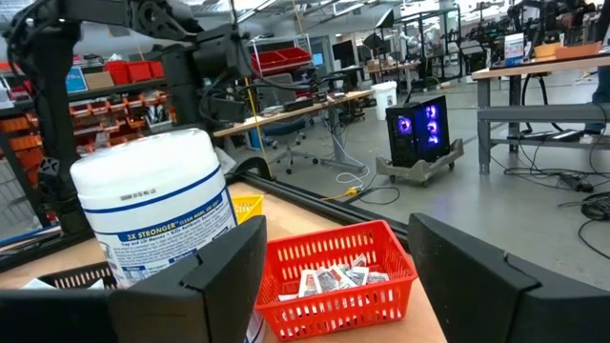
Prompt: What's the forward offset of the white packet at x=310, y=281 from the fingertips along the tool axis in cm? Tell me briefly.
Response: 17.6 centimetres or so.

Prompt: What is the Euclidean distance from the gripper fingertips to the red tray at x=329, y=312 in cm? Tell me briefly.
Response: Around 20.7 centimetres to the red tray at x=329, y=312.

Prompt: How far must the arm move sideways so the gripper is aligned with the white packet at x=310, y=281 in cm? Tell me briefly.
Response: Should be 0.5 centimetres left.

Prompt: Q: Based on the wrist camera image, which vertical direction must the end effector shift to point directly at the white packet at x=310, y=281? Tell me briefly.
Response: Down, in its own frame.

